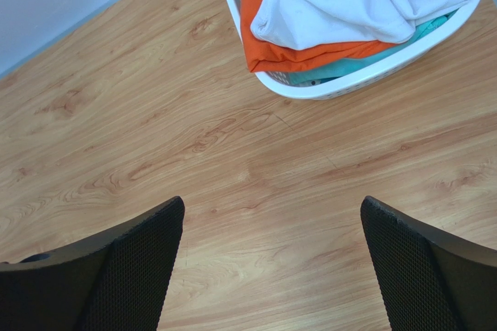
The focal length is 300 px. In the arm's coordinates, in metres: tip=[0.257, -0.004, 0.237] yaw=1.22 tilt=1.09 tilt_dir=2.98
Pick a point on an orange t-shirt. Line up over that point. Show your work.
Orange t-shirt: at (269, 57)
Where the gripper would land: (340, 209)
Error right in the picture: about -0.053 m
Error up in the picture: about 0.157 m
Picture right, in the arm's axes = (cos(yaw), sin(yaw)) = (cos(1.22), sin(1.22)) = (0.344, 0.939)
Picture up, in the arm's axes = (-sin(yaw), cos(yaw)) = (-0.939, 0.344)
Move = error right * picture right + error up * picture up = -0.053 * (0.344, 0.939) + 0.157 * (-0.939, 0.344) = (-0.166, 0.004) m
Goal = tip + move = (0.257, -0.004) + (-0.166, 0.004) = (0.091, 0.000) m
Length of the move = sqrt((-0.166)^2 + 0.004^2) = 0.166 m
Already lined up (within 0.02 m)? 0.166 >= 0.02, so no
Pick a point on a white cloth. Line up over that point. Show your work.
White cloth: at (298, 23)
Where the gripper would land: (340, 209)
Error right in the picture: about -0.018 m
Error up in the picture: about 0.180 m
Picture right, in the arm's axes = (cos(yaw), sin(yaw)) = (cos(1.22), sin(1.22)) = (0.344, 0.939)
Picture up, in the arm's axes = (-sin(yaw), cos(yaw)) = (-0.939, 0.344)
Move = error right * picture right + error up * picture up = -0.018 * (0.344, 0.939) + 0.180 * (-0.939, 0.344) = (-0.175, 0.045) m
Goal = tip + move = (0.257, -0.004) + (-0.175, 0.045) = (0.082, 0.041) m
Length of the move = sqrt((-0.175)^2 + 0.045^2) = 0.181 m
Already lined up (within 0.02 m)? 0.181 >= 0.02, so no
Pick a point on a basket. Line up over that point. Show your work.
Basket: at (327, 90)
Where the gripper would land: (340, 209)
Error right in the picture: about 0.004 m
Error up in the picture: about 0.114 m
Picture right, in the arm's axes = (cos(yaw), sin(yaw)) = (cos(1.22), sin(1.22)) = (0.344, 0.939)
Picture up, in the arm's axes = (-sin(yaw), cos(yaw)) = (-0.939, 0.344)
Move = error right * picture right + error up * picture up = 0.004 * (0.344, 0.939) + 0.114 * (-0.939, 0.344) = (-0.106, 0.043) m
Goal = tip + move = (0.257, -0.004) + (-0.106, 0.043) = (0.151, 0.039) m
Length of the move = sqrt((-0.106)^2 + 0.043^2) = 0.114 m
Already lined up (within 0.02 m)? 0.114 >= 0.02, so no
